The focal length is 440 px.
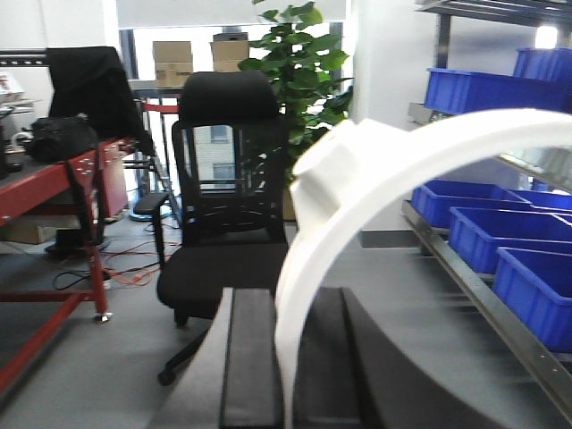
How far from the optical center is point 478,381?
1601 millimetres

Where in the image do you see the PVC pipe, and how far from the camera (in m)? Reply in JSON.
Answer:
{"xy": [401, 147], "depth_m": 0.085}

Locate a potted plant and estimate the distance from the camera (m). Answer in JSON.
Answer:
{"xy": [299, 63], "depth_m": 2.771}

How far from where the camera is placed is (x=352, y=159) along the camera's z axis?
0.090m

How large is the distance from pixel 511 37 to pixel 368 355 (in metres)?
2.541

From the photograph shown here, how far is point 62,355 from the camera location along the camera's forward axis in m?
1.794

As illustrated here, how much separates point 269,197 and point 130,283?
0.979 metres

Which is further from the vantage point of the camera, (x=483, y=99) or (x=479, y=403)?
(x=483, y=99)

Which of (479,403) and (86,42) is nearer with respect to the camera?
(479,403)

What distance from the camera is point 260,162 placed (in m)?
1.822

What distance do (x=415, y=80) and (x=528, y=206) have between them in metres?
0.826

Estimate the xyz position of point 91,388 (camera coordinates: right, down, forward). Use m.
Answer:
(-0.702, 0.679, 1.609)

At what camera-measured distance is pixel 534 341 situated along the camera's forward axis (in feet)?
4.066

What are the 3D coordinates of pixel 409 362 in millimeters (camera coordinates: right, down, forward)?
(22, 29, 79)

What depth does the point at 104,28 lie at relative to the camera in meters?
3.046

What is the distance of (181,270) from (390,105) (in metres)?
1.401

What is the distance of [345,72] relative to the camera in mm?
3088

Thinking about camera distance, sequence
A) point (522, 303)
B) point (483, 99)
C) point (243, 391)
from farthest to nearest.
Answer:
point (483, 99), point (522, 303), point (243, 391)

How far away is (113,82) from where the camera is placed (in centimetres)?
200.2
